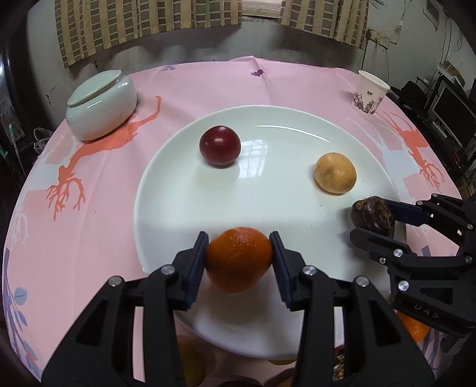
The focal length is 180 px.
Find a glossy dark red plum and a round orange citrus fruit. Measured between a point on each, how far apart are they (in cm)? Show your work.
Glossy dark red plum: at (220, 145), depth ≈ 16.7 cm
Round orange citrus fruit: at (238, 258), depth ≈ 9.3 cm
Gap in the image plane ≈ 8.0 cm
Depth gap = 16.7 - 9.3 = 7.4 cm
Straight-line distance = √(gap in the image plane² + depth gap²) = √(8.0² + 7.4²) = 10.9 cm
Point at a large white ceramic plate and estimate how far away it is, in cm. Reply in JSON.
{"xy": [268, 125], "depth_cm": 21.6}
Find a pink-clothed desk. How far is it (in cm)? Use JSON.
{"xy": [208, 80], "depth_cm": 31.1}
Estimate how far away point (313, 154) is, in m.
0.20
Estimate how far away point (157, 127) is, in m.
0.23
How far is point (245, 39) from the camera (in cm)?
65.2
